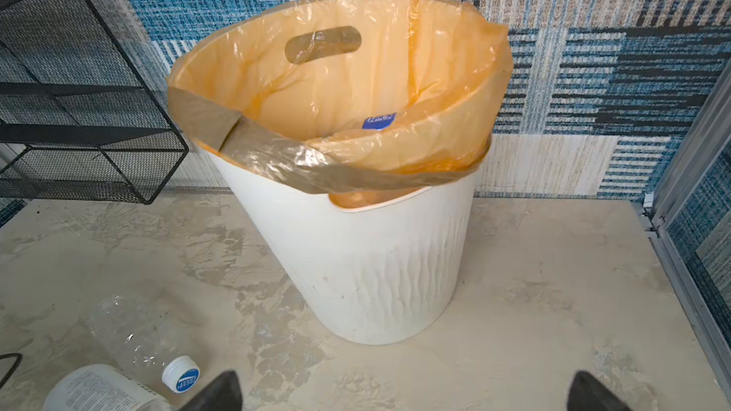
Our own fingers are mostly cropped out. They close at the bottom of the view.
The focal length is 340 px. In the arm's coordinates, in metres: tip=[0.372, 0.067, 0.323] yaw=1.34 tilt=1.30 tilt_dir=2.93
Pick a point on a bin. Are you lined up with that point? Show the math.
Bin: at (378, 275)
Where the gripper would land if it went straight down: below the picture
Gap right in the picture ≈ -0.038 m
Gap up in the picture ≈ 0.147 m
Picture right, in the arm's axes = (cos(yaw), sin(yaw)) = (cos(1.34), sin(1.34)) = (0.229, 0.973)
Picture up, in the arm's axes = (-sin(yaw), cos(yaw)) = (-0.973, 0.229)
Move = gap right × picture right + gap up × picture up = -0.038 × (0.229, 0.973) + 0.147 × (-0.973, 0.229) = (-0.152, -0.003) m
Goal = tip + move = (0.372, 0.067) + (-0.152, -0.003) = (0.220, 0.064) m
Distance to move = √((-0.152)² + (-0.003)²) = 0.152 m
Lined up (within 0.02 m)? 0.152 ≥ 0.02, so no
